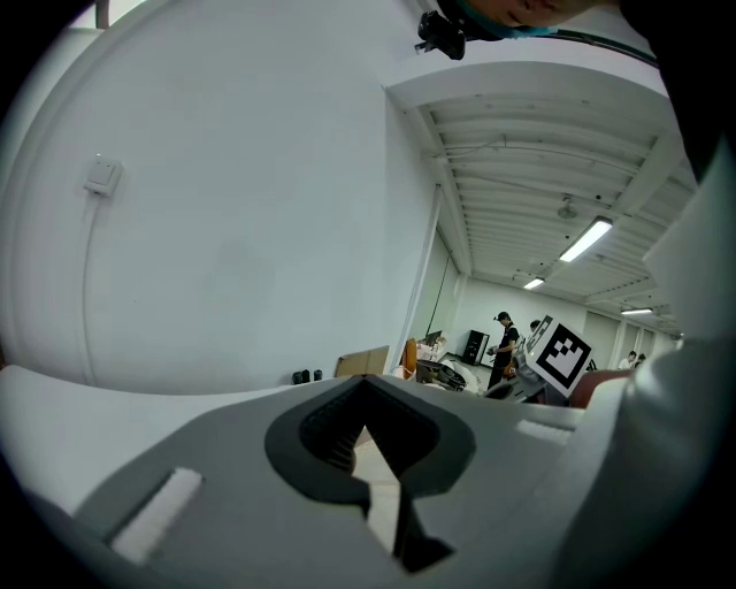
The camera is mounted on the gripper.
(1) Compute the norm of the vector from the spot at pixel (x=248, y=361) to the spot at pixel (x=289, y=157). Report lengths in cm. No need to be exact. Reply in plain English.
Solution: As the crow flies, the spot at pixel (x=248, y=361) to the spot at pixel (x=289, y=157) is 75 centimetres.
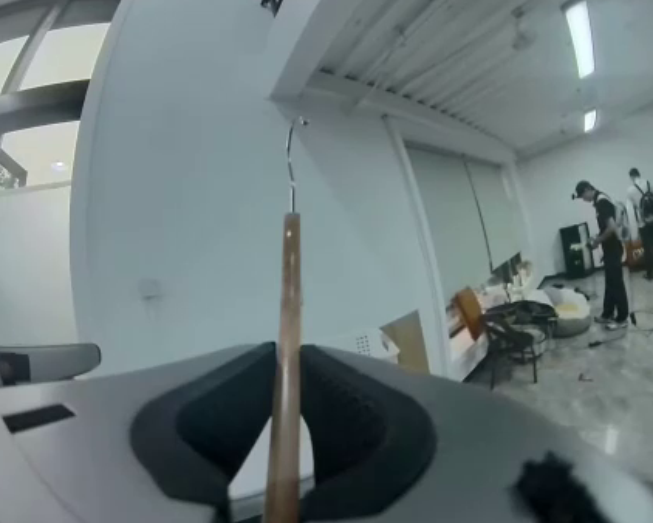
(2) Compute the norm of the vector from the spot at pixel (x=372, y=212) to the spot at pixel (x=400, y=330). Report lengths in cm. No need to be exact. Reply in plain English.
Solution: As the crow flies, the spot at pixel (x=372, y=212) to the spot at pixel (x=400, y=330) is 86 centimetres.
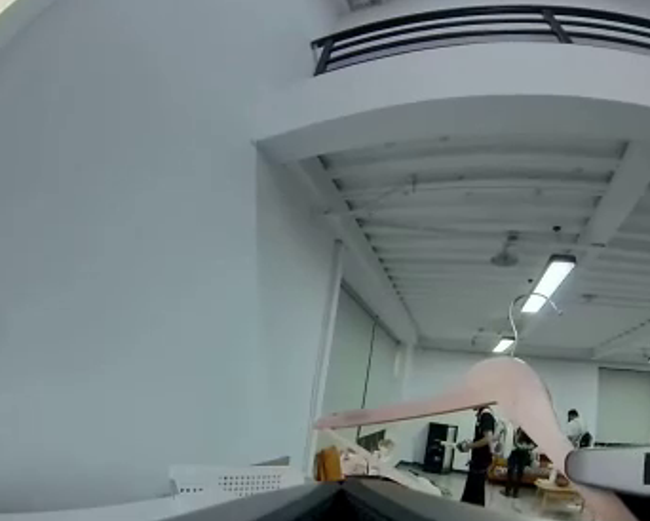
(3) Compute the norm of the vector from the spot at pixel (x=512, y=282) to the spot at pixel (x=415, y=284). Report lengths in cm. No need to be exact. Reply in plain English.
Solution: As the crow flies, the spot at pixel (x=512, y=282) to the spot at pixel (x=415, y=284) is 113 centimetres.
